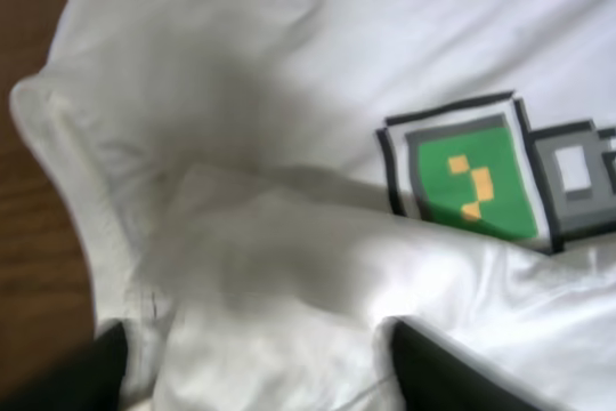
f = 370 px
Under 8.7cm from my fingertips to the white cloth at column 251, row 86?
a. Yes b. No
b
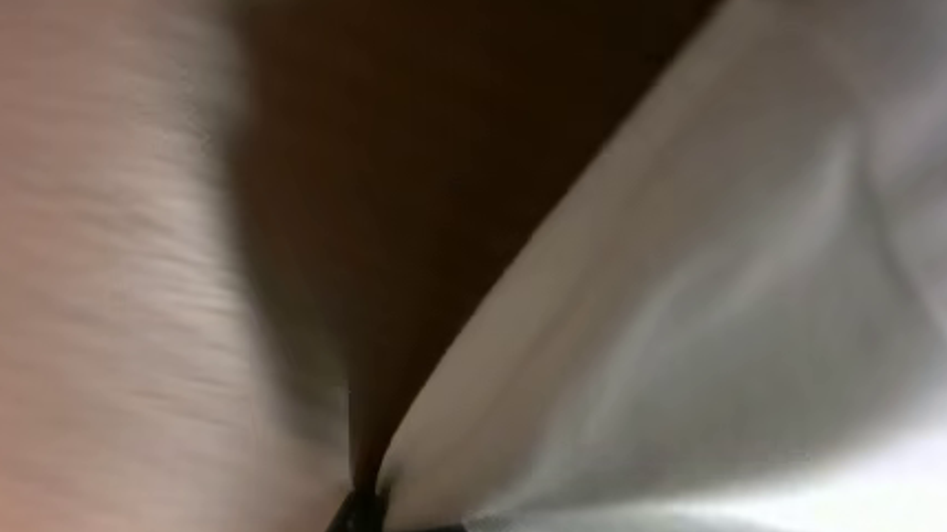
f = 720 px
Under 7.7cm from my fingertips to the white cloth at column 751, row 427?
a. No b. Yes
b
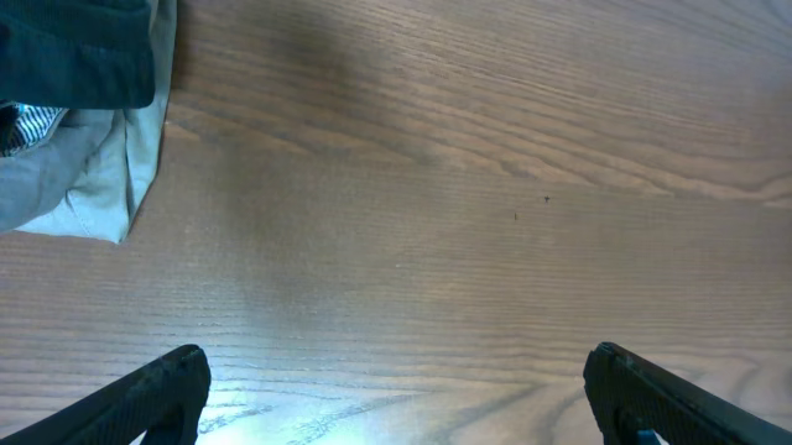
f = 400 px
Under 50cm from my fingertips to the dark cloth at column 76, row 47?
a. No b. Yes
b
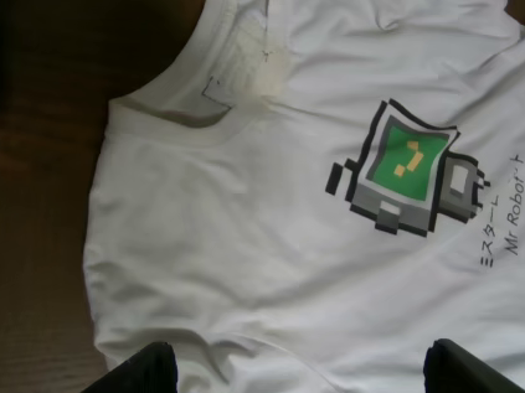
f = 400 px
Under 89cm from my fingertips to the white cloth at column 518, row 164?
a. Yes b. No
a
